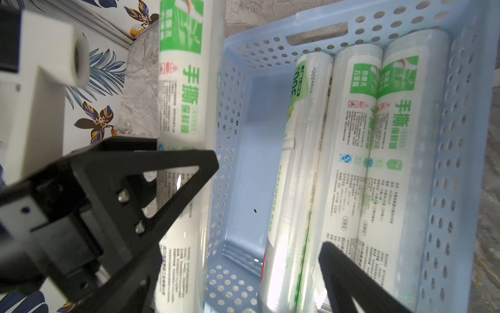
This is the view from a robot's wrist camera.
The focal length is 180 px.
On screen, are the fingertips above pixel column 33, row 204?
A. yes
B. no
B.

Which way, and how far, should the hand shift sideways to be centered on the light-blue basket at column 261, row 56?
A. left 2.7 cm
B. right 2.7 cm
B.

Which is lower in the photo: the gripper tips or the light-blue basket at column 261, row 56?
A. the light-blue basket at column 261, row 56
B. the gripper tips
B.

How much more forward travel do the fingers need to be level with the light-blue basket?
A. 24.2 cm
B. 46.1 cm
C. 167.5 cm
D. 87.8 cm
A.

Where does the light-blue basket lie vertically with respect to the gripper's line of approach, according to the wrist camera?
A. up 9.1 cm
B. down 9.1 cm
A.

